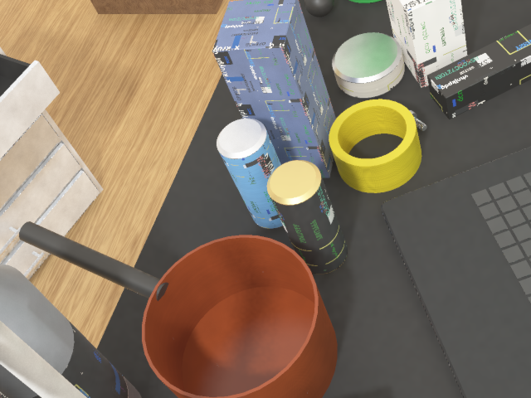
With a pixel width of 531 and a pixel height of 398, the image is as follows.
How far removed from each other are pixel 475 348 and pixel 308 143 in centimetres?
28.2

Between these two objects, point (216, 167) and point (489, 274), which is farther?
point (216, 167)

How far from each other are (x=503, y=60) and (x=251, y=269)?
37.0cm

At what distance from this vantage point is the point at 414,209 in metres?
0.850

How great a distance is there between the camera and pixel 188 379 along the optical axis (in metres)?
0.814

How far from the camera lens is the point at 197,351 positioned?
83.0 centimetres

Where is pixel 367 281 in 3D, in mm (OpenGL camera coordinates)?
(105, -85, -828)

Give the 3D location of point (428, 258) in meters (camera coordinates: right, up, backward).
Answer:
(0.164, -0.060, -0.810)

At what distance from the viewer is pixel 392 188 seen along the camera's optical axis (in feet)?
2.908

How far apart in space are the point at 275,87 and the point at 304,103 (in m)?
0.035

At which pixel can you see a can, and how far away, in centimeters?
(368, 65), 96.2 centimeters

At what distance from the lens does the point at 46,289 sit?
1998 mm

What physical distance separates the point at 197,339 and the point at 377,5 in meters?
0.517

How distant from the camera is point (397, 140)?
3.041 feet

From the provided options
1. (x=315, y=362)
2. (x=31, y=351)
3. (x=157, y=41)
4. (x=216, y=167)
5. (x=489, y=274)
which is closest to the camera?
(x=31, y=351)

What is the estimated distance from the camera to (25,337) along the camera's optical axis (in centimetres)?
62.9

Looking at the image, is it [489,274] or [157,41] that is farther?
[157,41]

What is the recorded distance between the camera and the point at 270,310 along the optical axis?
83.5 cm
